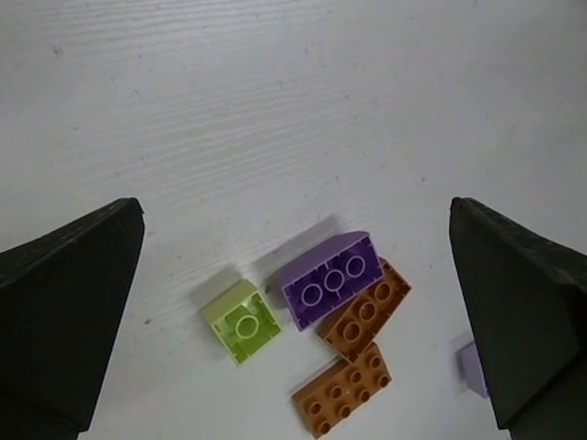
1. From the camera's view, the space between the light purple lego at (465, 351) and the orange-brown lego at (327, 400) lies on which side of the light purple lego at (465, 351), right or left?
Left
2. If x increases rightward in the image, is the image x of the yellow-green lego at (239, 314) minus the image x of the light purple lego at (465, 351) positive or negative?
Negative
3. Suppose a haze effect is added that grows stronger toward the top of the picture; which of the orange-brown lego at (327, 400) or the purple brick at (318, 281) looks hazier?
The purple brick
